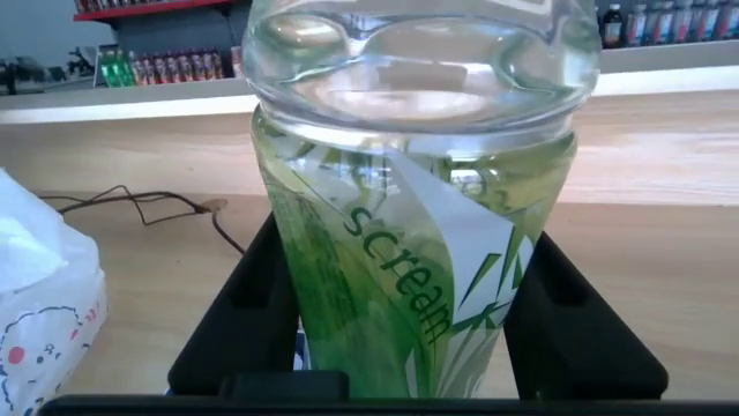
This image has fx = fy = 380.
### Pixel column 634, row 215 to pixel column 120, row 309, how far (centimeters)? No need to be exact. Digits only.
57

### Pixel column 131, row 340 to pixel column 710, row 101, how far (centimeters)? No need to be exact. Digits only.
60

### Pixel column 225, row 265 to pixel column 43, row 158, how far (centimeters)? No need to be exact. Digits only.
49

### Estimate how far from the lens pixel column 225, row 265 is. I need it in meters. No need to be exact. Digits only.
0.44

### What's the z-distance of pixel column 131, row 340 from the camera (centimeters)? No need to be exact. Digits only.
34

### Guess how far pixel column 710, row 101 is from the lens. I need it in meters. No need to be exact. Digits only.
0.37

